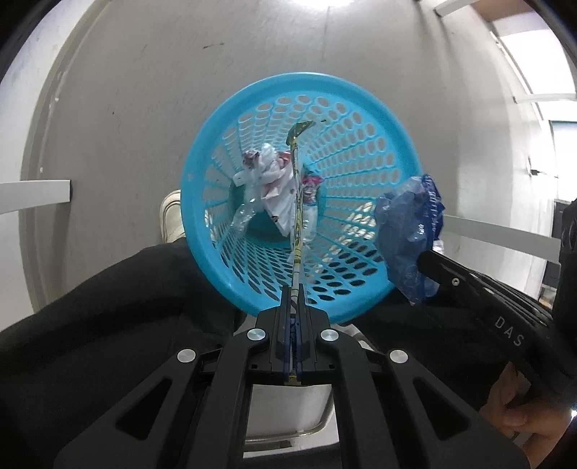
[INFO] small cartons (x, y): No small cartons visible.
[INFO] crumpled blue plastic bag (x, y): [411, 224]
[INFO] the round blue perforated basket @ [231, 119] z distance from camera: 17.9 cm.
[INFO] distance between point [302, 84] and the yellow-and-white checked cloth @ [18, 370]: Not in this picture.
